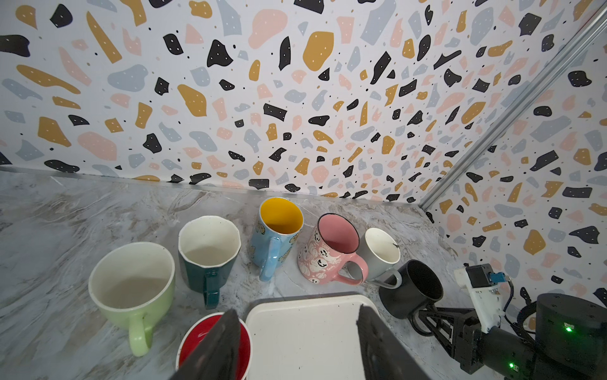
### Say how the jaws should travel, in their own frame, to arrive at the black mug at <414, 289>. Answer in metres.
The gripper should go 0.22 metres right, 0.24 metres down and 0.23 metres forward.

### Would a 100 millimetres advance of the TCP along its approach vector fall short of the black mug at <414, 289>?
yes

